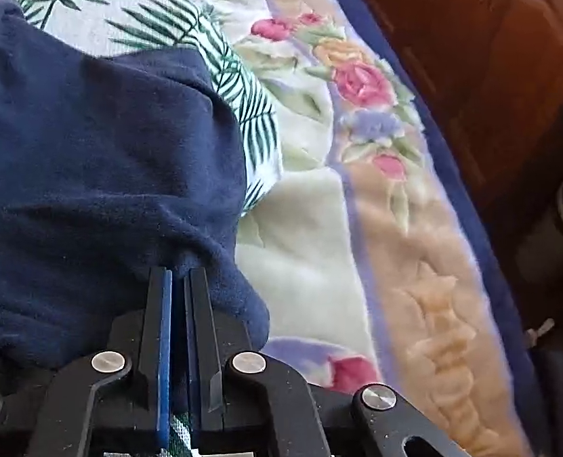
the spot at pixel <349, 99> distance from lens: 65 centimetres.
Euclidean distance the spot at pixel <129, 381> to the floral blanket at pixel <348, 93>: 65 centimetres.
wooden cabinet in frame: Yes.
